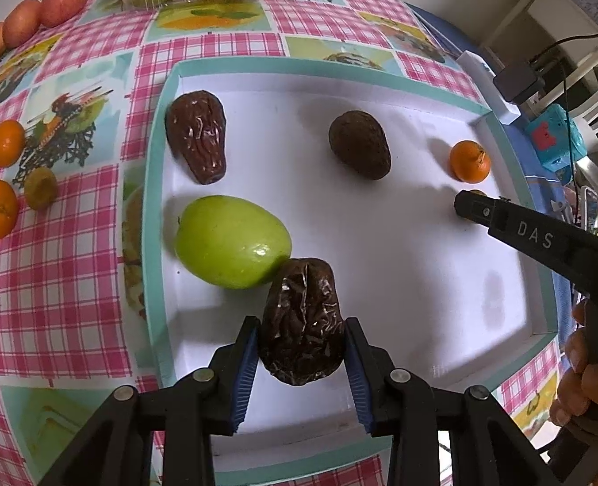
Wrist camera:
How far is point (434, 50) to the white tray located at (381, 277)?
Approx. 0.331m.
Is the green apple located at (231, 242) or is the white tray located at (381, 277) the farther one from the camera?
The white tray.
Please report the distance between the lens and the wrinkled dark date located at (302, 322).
Approx. 0.101m.
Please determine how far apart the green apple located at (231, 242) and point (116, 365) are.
Approx. 0.095m.
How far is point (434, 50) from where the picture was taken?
Approx. 0.264m.
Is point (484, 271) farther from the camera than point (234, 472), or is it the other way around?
Point (484, 271).
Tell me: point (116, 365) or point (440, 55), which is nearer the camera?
Point (116, 365).
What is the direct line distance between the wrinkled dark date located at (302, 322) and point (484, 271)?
Approx. 0.165m.
